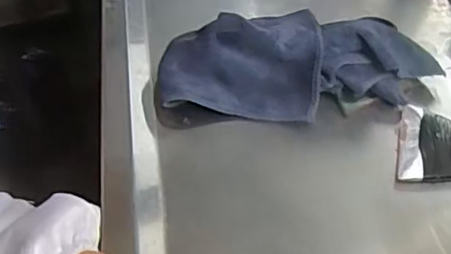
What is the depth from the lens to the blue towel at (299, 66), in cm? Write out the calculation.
Opposite edges: (156, 69), (443, 69)
Actual size parallel to the image plane ≈ 26.4 cm
Apparent size = 443 − 156 = 287 px
Focal length ≈ 550 px
Depth = focal length × actual size / apparent size = 550 × 26.4 / 287 = 50.6 cm
